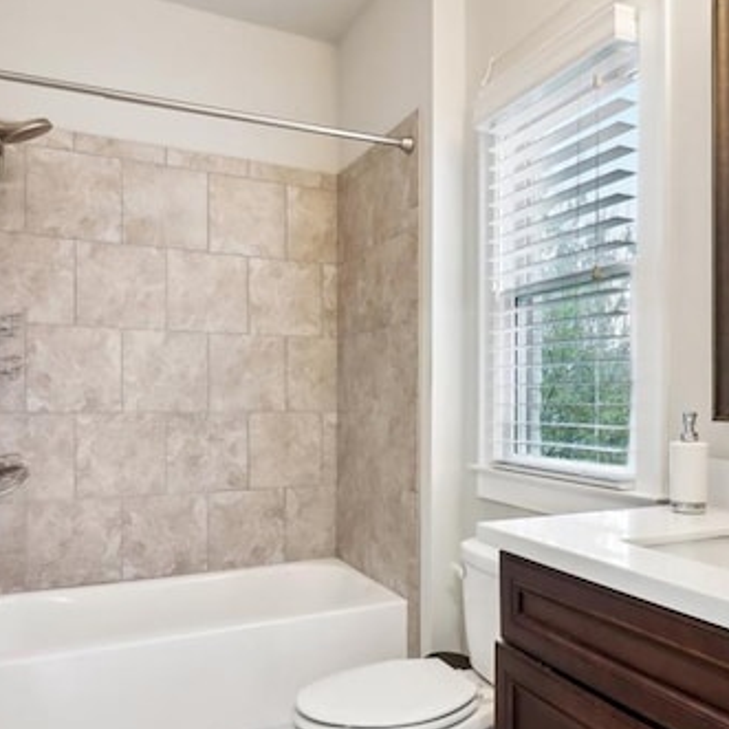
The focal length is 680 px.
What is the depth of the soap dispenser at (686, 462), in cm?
135.4
